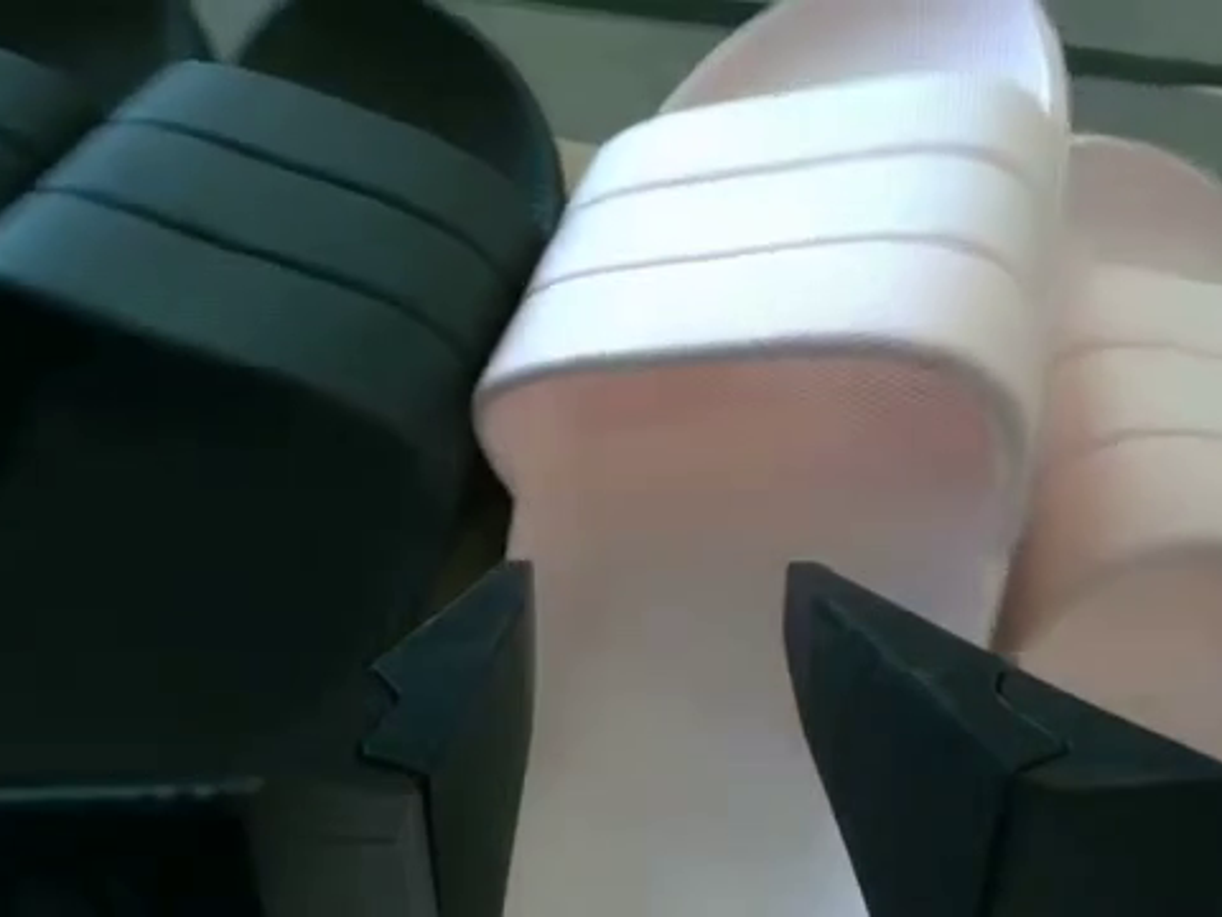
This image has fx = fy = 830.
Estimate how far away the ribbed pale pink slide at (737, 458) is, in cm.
13.2
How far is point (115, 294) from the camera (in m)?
0.135
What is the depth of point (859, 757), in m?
0.083
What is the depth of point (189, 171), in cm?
15.1
